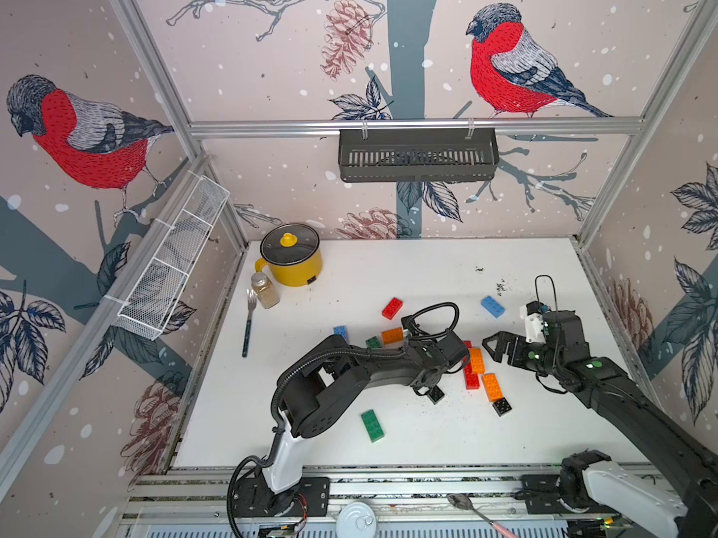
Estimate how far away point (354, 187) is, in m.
1.13
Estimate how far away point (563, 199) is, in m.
1.16
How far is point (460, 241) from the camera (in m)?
1.26
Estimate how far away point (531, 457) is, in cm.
80.4
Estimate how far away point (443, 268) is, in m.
1.15
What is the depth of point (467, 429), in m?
0.84
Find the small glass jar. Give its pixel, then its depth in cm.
(267, 294), 101.6 cm
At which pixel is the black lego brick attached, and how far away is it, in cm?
(502, 406), 85.1 cm
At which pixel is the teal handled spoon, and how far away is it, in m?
(251, 297), 1.071 m
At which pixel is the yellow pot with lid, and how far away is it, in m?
(291, 251), 1.134 m
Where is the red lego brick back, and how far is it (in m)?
(392, 308), 1.032 m
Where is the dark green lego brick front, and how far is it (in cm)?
(375, 432), 82.2 cm
